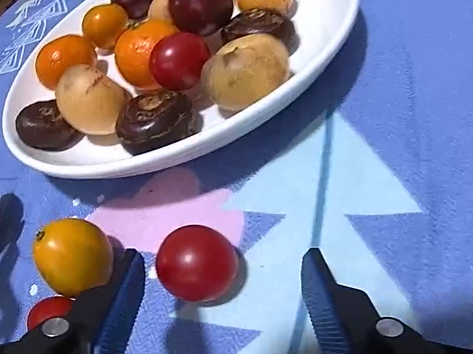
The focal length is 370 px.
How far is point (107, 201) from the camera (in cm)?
19.5
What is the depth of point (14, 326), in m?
0.165
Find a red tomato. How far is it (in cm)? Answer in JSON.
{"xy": [197, 263], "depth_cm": 13.0}
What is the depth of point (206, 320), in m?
0.140
